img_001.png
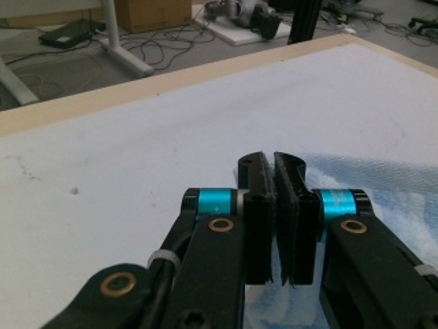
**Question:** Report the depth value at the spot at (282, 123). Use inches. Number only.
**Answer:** 12.2

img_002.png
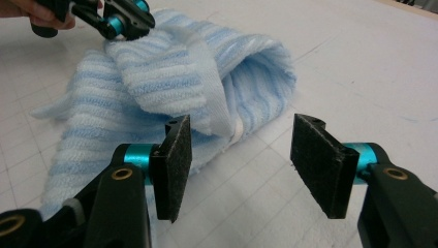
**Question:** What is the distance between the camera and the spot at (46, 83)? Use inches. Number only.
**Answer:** 9.2

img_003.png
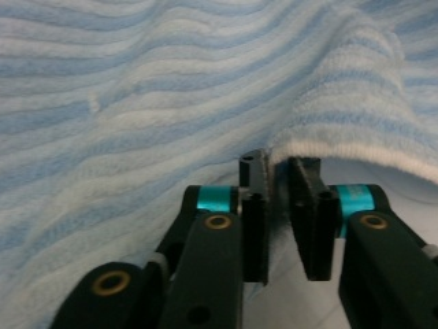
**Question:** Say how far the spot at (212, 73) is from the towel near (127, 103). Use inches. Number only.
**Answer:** 2.2

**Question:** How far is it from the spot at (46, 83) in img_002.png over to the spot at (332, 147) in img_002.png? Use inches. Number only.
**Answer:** 10.8

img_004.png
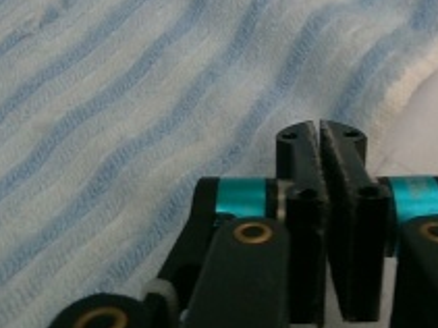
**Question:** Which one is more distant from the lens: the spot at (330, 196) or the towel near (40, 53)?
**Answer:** towel near (40, 53)

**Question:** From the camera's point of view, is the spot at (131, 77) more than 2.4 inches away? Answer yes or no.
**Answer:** Yes

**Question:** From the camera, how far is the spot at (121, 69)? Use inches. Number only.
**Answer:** 5.2

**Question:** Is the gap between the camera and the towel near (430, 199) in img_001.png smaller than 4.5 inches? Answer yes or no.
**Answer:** No

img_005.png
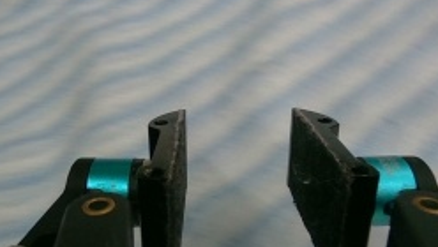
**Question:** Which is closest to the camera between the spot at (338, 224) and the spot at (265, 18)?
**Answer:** spot at (338, 224)

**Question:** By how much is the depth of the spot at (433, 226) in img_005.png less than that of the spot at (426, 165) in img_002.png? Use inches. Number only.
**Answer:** 4.1

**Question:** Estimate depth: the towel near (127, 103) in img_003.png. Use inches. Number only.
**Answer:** 7.2

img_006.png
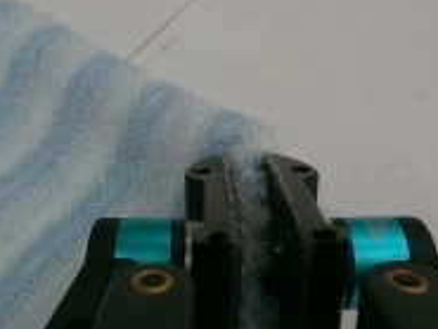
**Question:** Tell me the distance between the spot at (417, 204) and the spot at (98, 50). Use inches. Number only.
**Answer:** 3.5

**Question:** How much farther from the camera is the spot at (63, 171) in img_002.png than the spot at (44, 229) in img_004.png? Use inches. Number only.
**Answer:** 0.8

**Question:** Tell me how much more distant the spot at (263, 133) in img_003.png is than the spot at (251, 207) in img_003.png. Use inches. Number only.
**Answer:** 3.7

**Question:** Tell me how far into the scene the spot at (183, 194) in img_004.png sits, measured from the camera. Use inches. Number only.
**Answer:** 4.4

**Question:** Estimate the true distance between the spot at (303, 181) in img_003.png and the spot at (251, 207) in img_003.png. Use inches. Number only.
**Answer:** 0.8

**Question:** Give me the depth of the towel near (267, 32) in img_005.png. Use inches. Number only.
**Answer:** 7.7

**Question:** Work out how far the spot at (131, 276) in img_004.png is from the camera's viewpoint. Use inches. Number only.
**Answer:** 4.1

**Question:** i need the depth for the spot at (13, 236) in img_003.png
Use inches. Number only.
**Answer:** 5.6

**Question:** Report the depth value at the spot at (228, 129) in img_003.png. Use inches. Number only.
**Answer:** 7.0

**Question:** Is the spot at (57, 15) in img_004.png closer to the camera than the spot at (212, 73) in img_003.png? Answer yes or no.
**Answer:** Yes

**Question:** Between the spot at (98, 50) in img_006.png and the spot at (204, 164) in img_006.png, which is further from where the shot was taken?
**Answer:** spot at (98, 50) in img_006.png

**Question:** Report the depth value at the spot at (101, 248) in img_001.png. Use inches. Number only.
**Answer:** 7.5

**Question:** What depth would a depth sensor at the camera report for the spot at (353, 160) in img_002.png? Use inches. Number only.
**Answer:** 2.7

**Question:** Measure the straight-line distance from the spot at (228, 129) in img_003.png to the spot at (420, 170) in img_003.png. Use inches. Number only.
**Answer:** 4.0

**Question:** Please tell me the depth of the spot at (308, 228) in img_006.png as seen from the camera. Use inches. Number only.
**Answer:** 3.1

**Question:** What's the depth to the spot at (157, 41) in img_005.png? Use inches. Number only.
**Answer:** 7.6

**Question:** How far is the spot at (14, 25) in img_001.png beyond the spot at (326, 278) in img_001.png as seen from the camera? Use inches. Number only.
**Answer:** 76.2

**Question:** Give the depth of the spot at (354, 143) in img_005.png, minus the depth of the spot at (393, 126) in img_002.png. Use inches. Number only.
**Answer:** -1.4

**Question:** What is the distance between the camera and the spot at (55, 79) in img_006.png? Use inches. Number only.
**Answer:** 5.0

